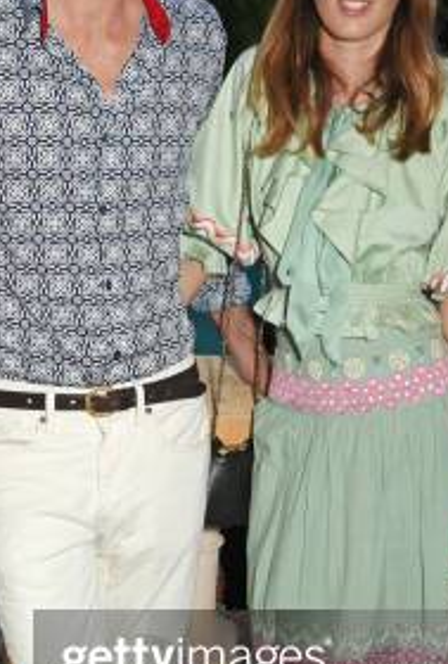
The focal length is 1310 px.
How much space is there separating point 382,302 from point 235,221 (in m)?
0.32

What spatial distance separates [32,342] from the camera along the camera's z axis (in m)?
2.35

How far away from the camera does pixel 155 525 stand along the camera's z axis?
2.44 meters

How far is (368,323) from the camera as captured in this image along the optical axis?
8.08 ft

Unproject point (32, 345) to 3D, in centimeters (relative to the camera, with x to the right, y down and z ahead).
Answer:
(-35, 2, 235)

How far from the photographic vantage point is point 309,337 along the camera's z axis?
2.47 m

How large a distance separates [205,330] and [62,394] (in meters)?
19.1

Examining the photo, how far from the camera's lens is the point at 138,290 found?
2404 millimetres

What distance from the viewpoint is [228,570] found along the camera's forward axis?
3089mm

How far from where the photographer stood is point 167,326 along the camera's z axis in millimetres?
2464

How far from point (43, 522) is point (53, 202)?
0.57 m

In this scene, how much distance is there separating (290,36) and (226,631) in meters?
1.40

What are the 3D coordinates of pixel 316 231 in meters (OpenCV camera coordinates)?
(0.17, -0.18, 2.45)

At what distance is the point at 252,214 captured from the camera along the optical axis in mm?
2552

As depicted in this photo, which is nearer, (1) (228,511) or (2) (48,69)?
(2) (48,69)

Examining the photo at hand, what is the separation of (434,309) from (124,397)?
2.06 ft

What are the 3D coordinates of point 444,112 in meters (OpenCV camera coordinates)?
(0.40, -0.40, 2.48)

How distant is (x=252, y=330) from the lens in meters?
2.75

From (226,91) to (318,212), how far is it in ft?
1.02
